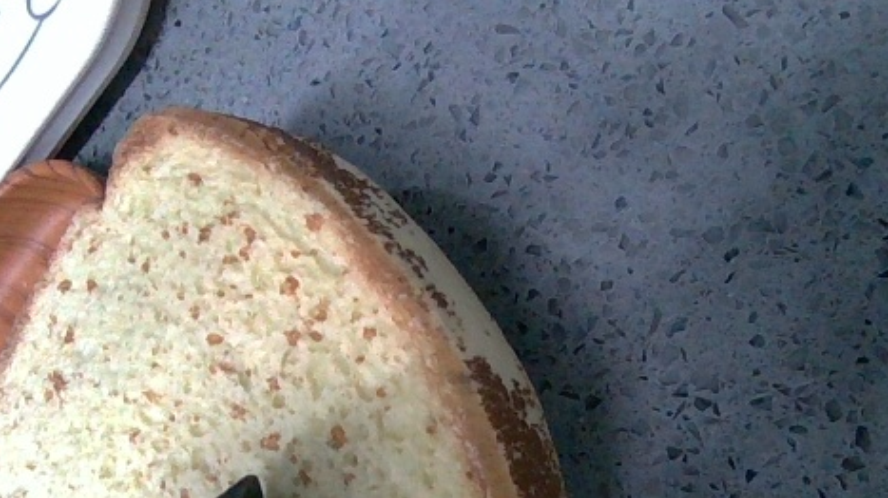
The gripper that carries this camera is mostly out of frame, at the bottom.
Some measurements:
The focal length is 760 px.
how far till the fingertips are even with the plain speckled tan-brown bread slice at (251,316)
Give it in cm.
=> 1.6 cm
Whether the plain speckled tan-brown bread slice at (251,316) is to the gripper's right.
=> no
